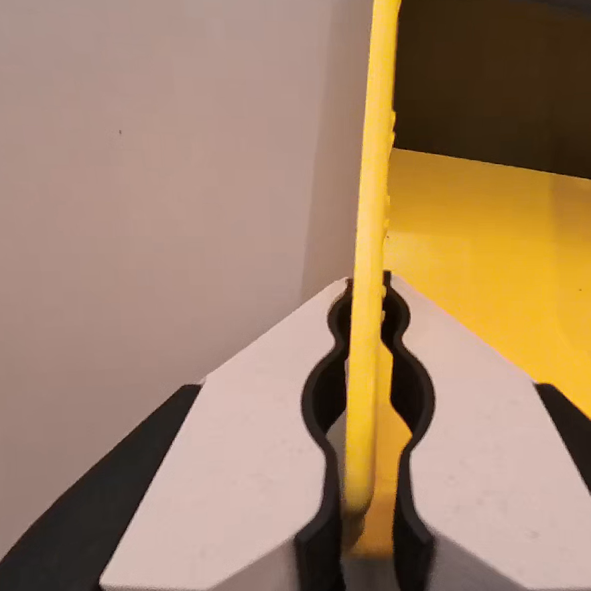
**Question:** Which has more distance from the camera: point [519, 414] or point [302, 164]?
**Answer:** point [302, 164]

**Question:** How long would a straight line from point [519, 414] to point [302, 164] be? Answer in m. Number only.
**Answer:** 0.16

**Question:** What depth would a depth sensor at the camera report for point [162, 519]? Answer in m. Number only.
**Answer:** 0.07

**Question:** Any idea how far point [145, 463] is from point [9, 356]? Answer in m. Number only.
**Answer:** 0.13

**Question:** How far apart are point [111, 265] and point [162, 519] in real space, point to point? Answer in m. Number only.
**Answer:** 0.14

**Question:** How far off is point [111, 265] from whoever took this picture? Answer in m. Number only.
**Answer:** 0.20

